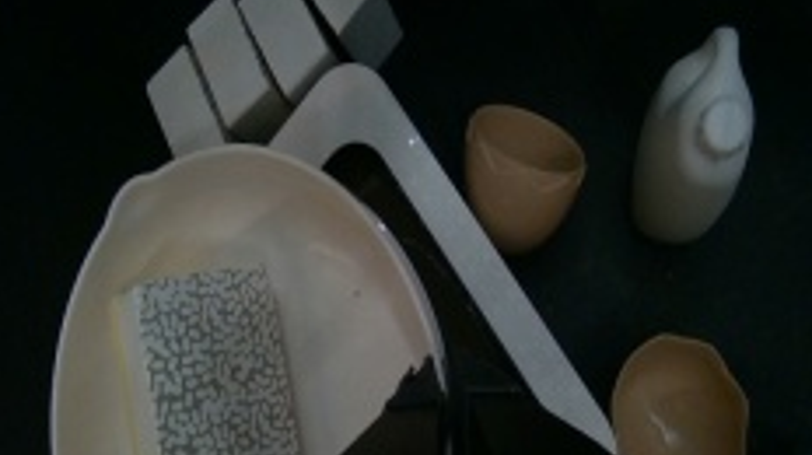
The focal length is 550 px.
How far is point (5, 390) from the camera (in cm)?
31.0
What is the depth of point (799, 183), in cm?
22.2
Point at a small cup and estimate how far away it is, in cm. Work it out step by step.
Location: (523, 173)
Endpoints: (468, 157), (568, 207)
Size in the image = sqrt((568 - 468)^2 + (207 - 157)^2) = 112 px
Real size ≈ 4.1 cm
Distance = focal length * real size / size in the image = 550 * 4.1 / 112 = 20.1 cm
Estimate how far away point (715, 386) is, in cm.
20.2
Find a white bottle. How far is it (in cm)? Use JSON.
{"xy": [698, 124], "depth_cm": 16.7}
